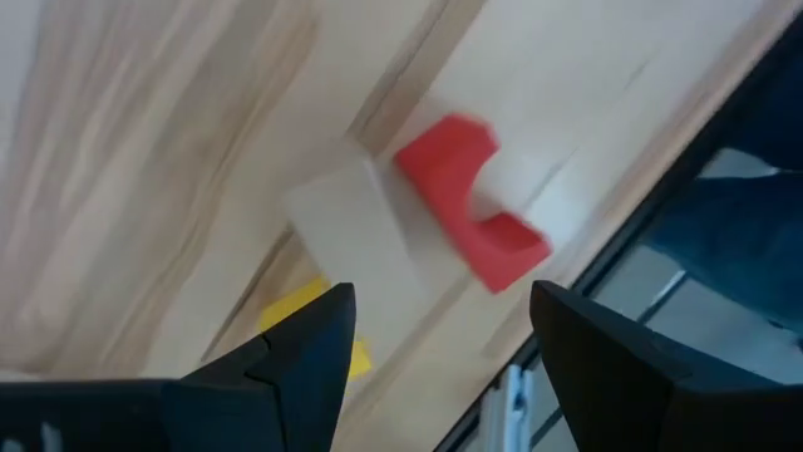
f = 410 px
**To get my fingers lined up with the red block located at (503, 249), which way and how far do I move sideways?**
Estimate: 2.7 centimetres right.

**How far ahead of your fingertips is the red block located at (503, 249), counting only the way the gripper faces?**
4.7 centimetres in the pointing direction.

